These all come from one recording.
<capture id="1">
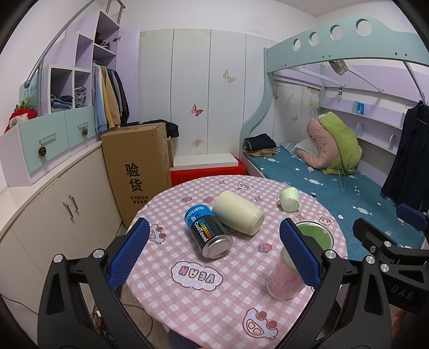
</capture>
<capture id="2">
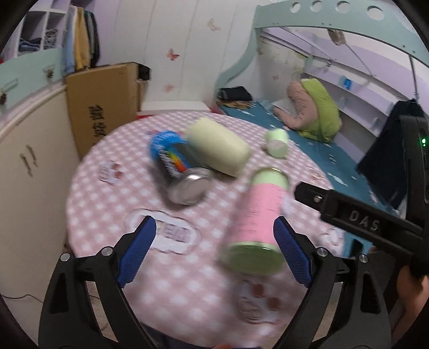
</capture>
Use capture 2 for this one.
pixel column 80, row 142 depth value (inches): 33.6
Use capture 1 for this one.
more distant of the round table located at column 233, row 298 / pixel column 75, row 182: pixel column 75, row 182
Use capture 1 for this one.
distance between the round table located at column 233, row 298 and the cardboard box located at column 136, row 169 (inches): 41.1
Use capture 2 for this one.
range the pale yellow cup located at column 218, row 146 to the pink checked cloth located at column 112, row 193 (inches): 7.3
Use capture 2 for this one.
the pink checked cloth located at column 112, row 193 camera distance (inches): 8.6
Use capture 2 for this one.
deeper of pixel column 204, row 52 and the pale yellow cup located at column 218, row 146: pixel column 204, row 52
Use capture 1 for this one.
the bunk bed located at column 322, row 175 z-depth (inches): 50.1
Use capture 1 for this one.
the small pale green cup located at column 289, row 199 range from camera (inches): 16.1
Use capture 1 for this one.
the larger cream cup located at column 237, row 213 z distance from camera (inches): 13.5
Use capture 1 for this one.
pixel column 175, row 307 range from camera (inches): 7.7
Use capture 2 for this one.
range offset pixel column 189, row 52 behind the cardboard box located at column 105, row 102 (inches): 20.2
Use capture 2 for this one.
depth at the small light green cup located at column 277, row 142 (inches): 14.0
